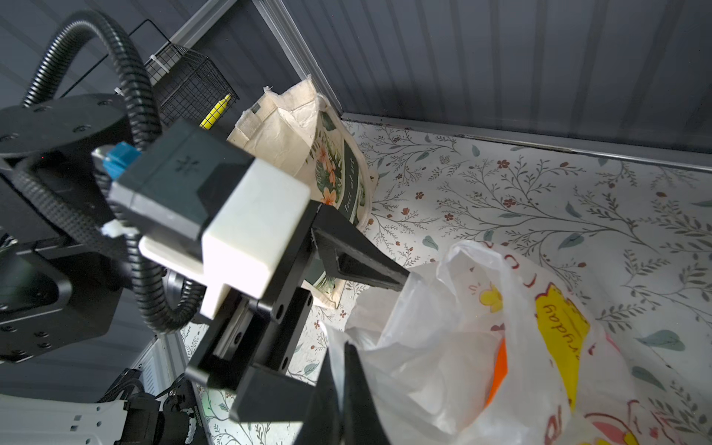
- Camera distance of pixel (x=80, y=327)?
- 158mm
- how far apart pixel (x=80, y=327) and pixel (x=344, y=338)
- 181mm
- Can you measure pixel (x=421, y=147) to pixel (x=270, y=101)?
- 320mm
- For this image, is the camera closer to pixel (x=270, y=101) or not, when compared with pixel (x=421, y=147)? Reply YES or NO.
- YES
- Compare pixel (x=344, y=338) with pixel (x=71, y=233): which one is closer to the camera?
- pixel (x=344, y=338)
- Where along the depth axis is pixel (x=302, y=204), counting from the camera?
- 87mm
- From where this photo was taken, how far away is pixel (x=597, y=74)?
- 329mm
